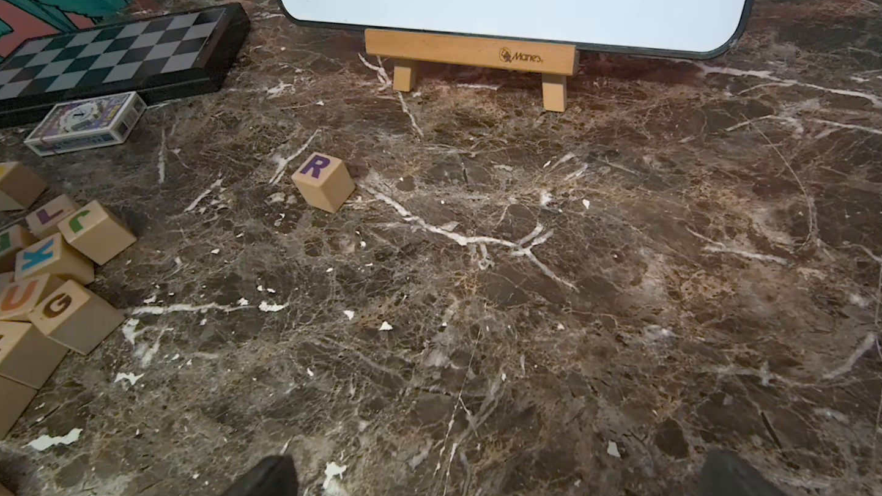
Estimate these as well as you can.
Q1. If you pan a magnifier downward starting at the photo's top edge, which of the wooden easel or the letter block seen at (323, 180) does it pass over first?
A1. The wooden easel.

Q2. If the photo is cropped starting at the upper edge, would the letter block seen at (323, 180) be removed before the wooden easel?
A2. No.

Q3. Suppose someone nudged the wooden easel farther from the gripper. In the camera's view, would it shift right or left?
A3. Left.

